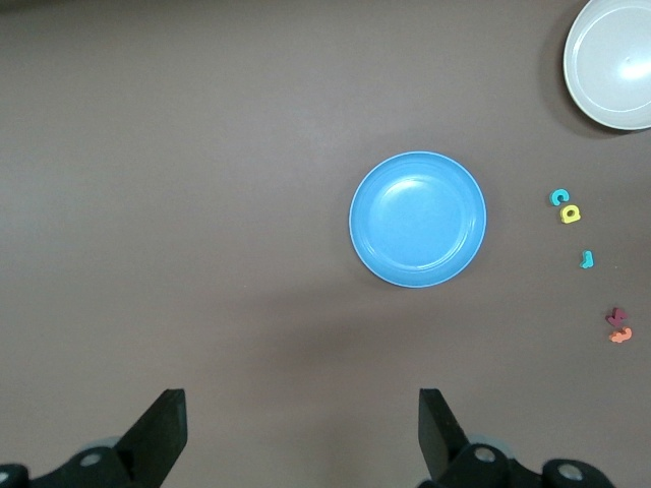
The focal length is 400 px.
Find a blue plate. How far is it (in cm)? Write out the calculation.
Position in the image: (419, 207)
Edge pixels: (349, 219), (485, 219)
Apparent span = 485 - 349 = 136 px
Actual span: about 19.7 cm
Distance from the camera = focal length * actual span / apparent span = 400 * 19.7 / 136 = 57.9 cm
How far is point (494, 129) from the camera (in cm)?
56.9
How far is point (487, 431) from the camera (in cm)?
63.5
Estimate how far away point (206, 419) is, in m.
0.65
